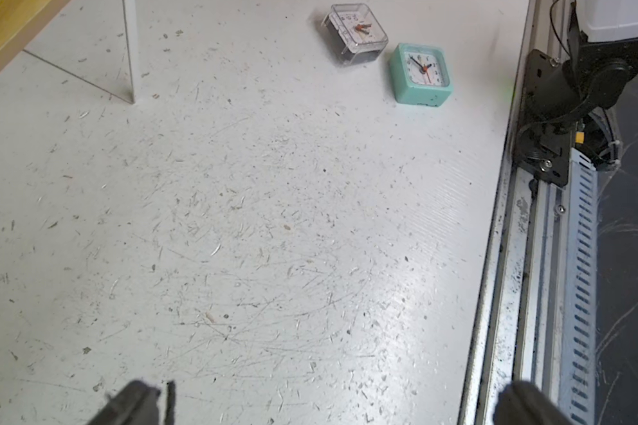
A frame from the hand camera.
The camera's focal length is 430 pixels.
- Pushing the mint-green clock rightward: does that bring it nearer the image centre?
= no
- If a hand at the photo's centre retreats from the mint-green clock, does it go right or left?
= left
